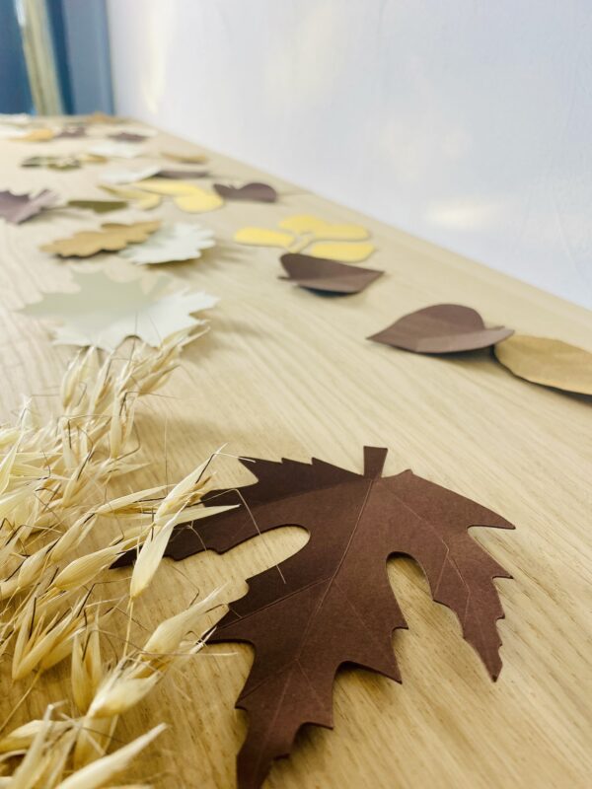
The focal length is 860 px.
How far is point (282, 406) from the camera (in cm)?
38.1
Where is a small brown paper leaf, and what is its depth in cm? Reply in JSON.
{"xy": [441, 330], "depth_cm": 44.4}
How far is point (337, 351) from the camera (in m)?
0.43
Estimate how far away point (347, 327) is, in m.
0.45
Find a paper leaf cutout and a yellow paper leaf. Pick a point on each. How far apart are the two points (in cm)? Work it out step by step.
Paper leaf cutout: at (119, 310), depth: about 44.4 cm
Yellow paper leaf: at (102, 240), depth: about 53.5 cm
Offset across the image: about 6.0 cm
Depth offset = 53.5 - 44.4 = 9.1 cm
Distance = sqrt(offset across the image^2 + depth offset^2) = sqrt(6.0^2 + 9.1^2) = 10.9 cm
